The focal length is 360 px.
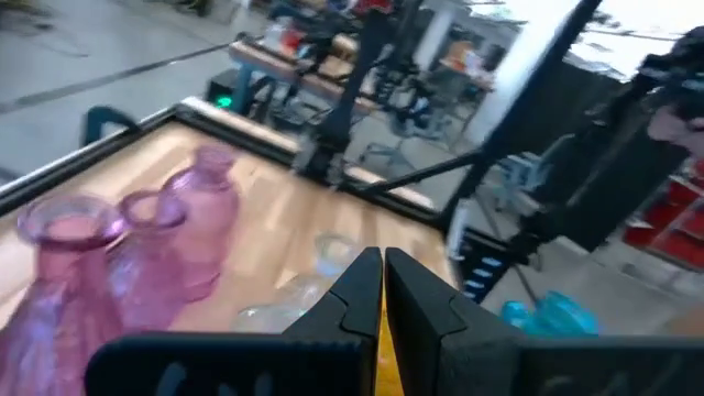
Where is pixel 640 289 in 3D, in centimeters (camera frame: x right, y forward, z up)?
(319.1, 392.3, -99.0)

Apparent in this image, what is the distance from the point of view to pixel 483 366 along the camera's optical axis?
0.05 metres

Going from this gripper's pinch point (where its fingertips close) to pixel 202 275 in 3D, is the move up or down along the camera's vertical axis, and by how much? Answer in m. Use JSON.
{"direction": "down", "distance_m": 0.044}

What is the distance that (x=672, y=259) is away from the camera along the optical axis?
161.31 inches

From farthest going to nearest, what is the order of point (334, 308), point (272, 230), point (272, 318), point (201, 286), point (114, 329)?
point (272, 230) → point (201, 286) → point (272, 318) → point (114, 329) → point (334, 308)

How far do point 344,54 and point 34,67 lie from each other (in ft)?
7.11

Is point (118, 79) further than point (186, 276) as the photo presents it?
Yes

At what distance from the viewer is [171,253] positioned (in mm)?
242

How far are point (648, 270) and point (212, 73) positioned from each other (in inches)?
215.90

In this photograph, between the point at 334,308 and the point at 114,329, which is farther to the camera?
the point at 114,329

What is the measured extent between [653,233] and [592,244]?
983 mm

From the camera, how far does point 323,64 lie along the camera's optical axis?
2156mm

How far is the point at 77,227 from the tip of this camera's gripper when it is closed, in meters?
0.13

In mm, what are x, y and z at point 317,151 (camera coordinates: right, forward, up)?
(-92, 888, 124)

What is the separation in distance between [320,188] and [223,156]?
2.000 feet

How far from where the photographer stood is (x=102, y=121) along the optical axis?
685 mm

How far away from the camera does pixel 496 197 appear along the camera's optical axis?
13.959 feet

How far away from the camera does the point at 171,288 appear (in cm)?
24.8

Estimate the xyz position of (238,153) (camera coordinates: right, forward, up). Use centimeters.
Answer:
(-27.9, 85.7, 11.4)

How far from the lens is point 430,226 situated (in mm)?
958

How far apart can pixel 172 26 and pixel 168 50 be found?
3.450ft

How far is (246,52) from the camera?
176.4cm

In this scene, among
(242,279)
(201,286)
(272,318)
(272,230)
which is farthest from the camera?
(272,230)

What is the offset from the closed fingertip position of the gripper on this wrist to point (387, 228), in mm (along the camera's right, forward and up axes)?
(70, 746, -46)

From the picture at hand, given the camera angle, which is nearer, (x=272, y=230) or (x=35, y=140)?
(x=272, y=230)

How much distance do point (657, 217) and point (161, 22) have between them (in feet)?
21.09

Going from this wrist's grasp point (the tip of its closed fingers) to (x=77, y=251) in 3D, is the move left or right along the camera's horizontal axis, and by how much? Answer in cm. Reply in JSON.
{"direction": "left", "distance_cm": 12.0}
